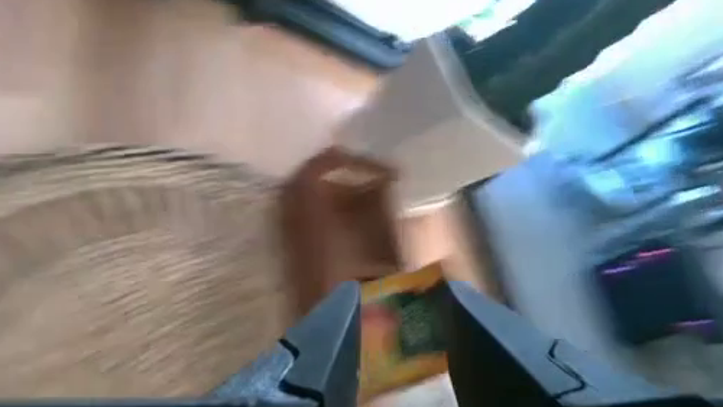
The distance of the surface at (26,41) from the surface at (262,391) is about 32.8cm.
The picture puts the surface at (590,0) at a depth of 33.9cm.
In camera coordinates, the surface at (470,197) has a depth of 52.9cm.
The surface at (216,262) sits 29.1cm from the camera.
The depth at the surface at (570,13) is 34.7cm.
